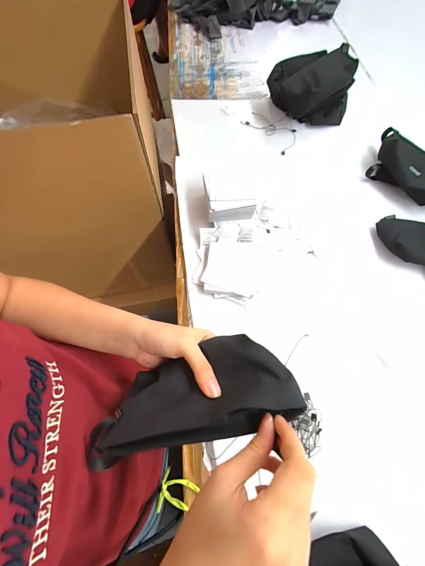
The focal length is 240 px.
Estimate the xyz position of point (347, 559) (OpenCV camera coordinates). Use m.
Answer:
(0.153, 0.313, 0.275)

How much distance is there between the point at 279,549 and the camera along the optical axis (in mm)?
136

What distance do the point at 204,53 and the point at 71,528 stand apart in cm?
124.8

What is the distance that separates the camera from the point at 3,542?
0.160 meters

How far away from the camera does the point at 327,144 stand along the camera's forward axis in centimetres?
61.2

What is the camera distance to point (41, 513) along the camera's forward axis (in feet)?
0.656

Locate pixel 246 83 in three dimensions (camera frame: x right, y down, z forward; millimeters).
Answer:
(107, -637, 774)

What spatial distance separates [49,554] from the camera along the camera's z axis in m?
0.199

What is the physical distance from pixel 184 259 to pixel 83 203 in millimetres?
260

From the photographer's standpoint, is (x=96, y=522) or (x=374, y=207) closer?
(x=96, y=522)

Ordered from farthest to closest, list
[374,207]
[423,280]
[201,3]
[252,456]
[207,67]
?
[201,3]
[207,67]
[374,207]
[423,280]
[252,456]

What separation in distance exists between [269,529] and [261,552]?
0.45 inches

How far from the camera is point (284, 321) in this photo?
425mm

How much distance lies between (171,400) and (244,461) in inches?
3.21

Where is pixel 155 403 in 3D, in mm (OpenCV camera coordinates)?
(-54, 115, 233)

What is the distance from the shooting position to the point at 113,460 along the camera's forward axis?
9.53 inches

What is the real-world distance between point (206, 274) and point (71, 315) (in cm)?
22.3

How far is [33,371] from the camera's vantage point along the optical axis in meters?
0.214

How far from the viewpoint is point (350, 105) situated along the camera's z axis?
66.7cm

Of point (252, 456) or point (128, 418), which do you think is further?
point (128, 418)

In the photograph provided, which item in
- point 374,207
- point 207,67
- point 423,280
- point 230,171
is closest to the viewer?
point 423,280

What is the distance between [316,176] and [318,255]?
21.5 cm
